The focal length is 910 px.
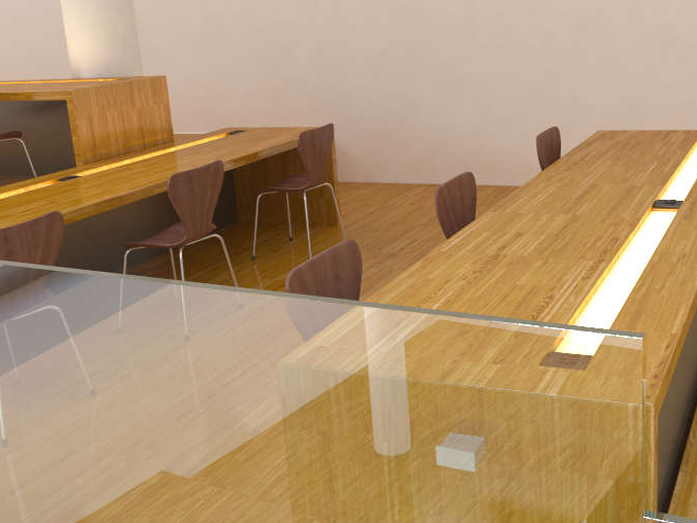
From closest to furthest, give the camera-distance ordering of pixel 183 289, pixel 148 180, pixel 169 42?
pixel 183 289, pixel 148 180, pixel 169 42

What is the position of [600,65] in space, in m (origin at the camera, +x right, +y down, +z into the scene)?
(1.66, -1.29, 5.89)

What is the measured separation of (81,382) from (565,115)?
15.1 feet

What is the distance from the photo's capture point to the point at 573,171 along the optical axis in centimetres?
363

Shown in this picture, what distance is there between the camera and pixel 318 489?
188cm

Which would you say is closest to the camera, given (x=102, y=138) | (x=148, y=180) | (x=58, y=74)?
(x=148, y=180)

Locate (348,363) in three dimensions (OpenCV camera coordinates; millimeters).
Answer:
(1, 195, 1751)

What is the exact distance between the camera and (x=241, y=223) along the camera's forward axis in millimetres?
5874

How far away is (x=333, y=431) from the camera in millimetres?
1818

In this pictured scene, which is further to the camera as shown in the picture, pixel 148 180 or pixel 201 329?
pixel 148 180

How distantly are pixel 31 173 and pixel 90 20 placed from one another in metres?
1.10

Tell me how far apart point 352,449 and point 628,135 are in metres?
3.09

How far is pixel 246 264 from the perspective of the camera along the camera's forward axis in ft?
16.2

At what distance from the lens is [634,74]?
19.0 ft

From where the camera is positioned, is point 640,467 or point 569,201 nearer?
point 640,467

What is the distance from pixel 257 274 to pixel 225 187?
1234 mm

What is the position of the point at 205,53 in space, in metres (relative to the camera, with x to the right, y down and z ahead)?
(-1.13, -1.65, 7.24)

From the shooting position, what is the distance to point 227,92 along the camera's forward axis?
7.25 metres

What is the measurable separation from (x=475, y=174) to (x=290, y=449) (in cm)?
483

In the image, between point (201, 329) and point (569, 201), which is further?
point (569, 201)

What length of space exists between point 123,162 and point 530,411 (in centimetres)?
361

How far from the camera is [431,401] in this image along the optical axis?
1.67 m

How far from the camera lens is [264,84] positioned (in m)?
7.08
